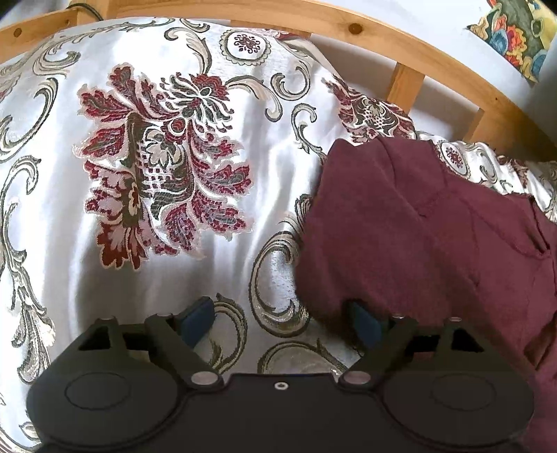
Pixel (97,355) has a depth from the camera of 2 inches.
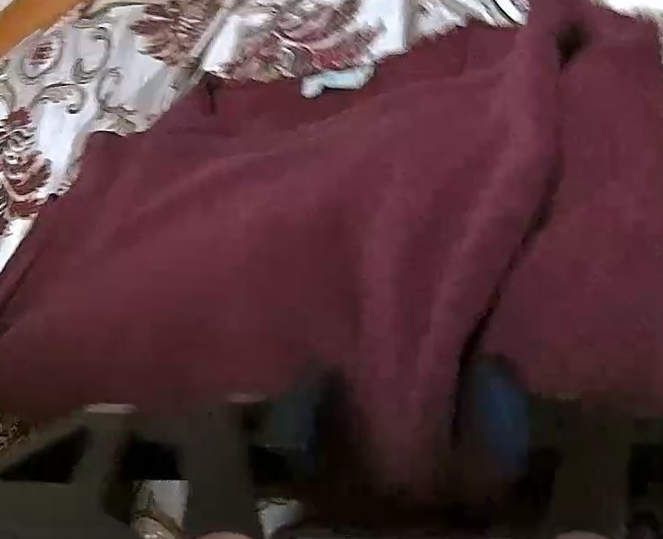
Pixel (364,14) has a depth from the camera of 15 inches.
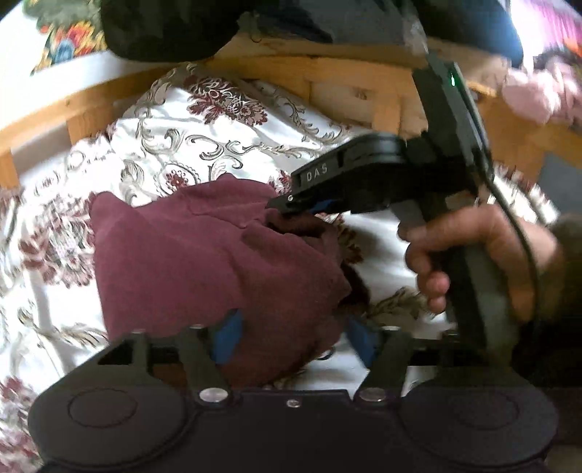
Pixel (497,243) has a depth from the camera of 5 inches.
